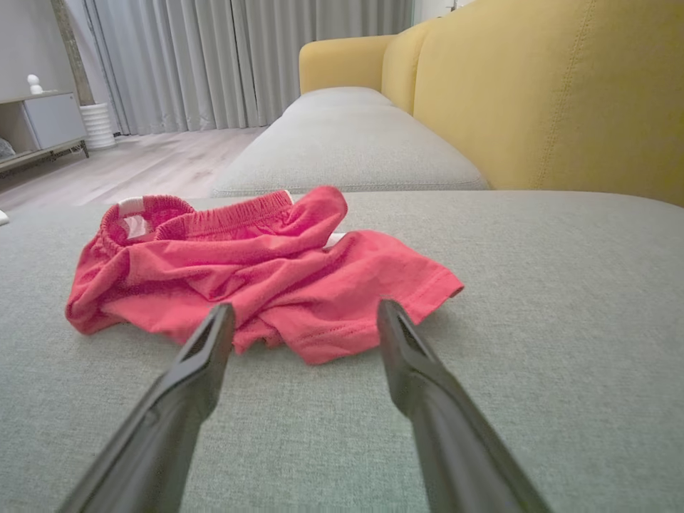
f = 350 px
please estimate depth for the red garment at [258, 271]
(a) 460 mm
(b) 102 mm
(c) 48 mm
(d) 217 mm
d
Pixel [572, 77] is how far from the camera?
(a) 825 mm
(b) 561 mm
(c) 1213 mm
b
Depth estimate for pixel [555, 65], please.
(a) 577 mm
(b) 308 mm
a
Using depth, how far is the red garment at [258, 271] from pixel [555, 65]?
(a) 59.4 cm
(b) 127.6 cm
a
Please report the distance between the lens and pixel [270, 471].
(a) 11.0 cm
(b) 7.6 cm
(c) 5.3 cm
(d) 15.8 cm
d
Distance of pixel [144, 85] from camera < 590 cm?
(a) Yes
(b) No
a
